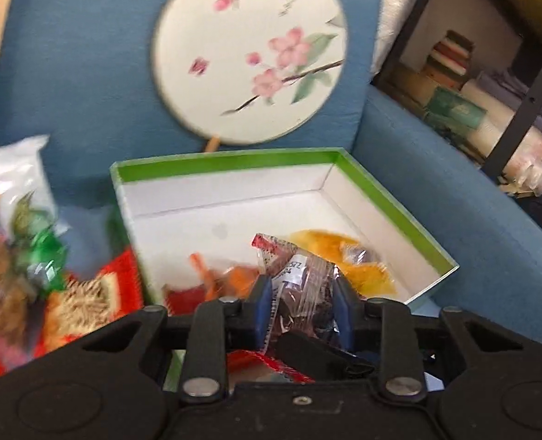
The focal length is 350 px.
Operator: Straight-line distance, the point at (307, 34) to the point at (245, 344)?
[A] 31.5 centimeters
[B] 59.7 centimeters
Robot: A
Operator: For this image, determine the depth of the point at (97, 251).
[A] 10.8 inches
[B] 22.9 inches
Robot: A
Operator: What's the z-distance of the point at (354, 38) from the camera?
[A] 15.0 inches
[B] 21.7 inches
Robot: A
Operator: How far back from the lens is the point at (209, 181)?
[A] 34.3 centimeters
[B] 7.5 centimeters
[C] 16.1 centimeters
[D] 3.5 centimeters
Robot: A
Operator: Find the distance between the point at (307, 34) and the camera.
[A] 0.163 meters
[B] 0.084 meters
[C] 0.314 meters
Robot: C
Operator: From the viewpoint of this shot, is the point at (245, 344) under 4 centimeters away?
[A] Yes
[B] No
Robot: B
